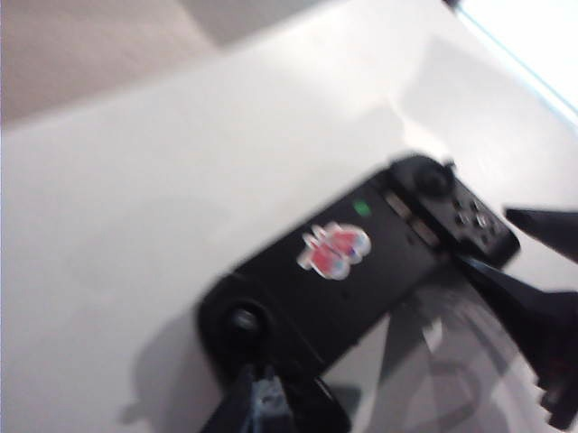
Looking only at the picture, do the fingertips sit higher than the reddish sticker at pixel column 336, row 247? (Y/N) N
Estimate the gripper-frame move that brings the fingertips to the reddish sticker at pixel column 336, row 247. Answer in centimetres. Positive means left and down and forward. [-3.4, 6.9, 16.3]
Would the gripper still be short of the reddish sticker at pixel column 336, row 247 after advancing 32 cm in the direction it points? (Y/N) N
